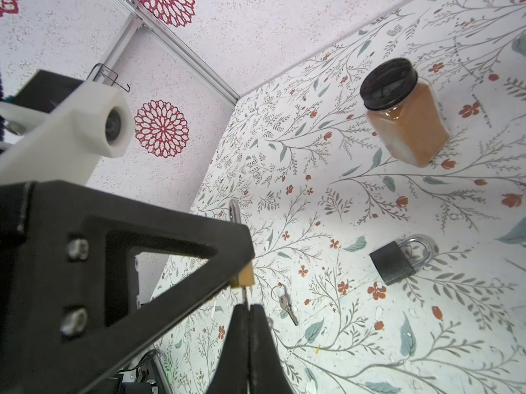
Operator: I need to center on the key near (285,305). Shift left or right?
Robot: Right!
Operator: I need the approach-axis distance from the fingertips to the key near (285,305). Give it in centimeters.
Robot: That'd be 13 centimeters.
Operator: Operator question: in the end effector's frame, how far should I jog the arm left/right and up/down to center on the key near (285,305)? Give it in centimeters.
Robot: The gripper should go 5 centimeters to the right and 17 centimeters down.
